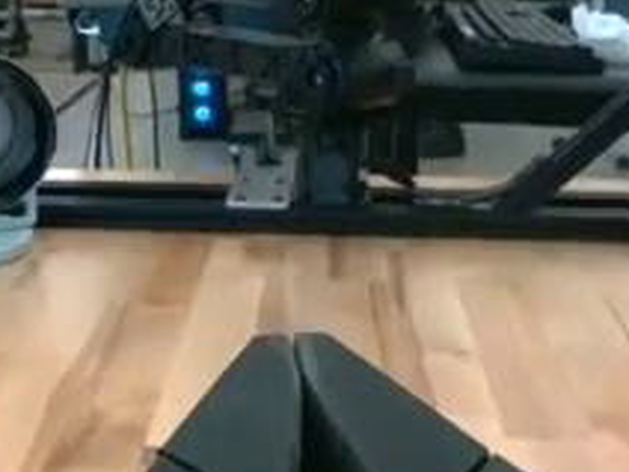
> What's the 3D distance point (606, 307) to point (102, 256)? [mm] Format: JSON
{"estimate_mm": 354}
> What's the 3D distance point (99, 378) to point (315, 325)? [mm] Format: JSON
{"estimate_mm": 146}
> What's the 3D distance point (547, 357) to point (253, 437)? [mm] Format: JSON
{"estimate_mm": 515}
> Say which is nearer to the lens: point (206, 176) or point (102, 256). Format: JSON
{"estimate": "point (102, 256)"}
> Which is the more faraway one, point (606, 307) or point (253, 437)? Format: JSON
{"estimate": "point (606, 307)"}
